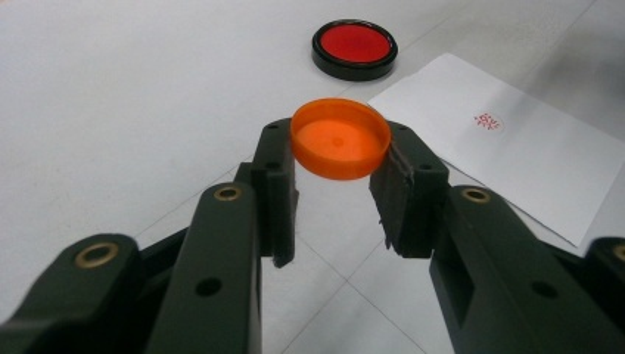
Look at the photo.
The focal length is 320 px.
Input: Distance of pixel (x=484, y=157) from the lens?
Output: About 208 mm.
Input: I'm trying to tell which is farther from the camera, pixel (x=401, y=39) or pixel (x=341, y=58).
Output: Pixel (x=401, y=39).
Input: quick check: pixel (x=193, y=183) or pixel (x=481, y=132) closer to cam?
Output: Pixel (x=193, y=183).
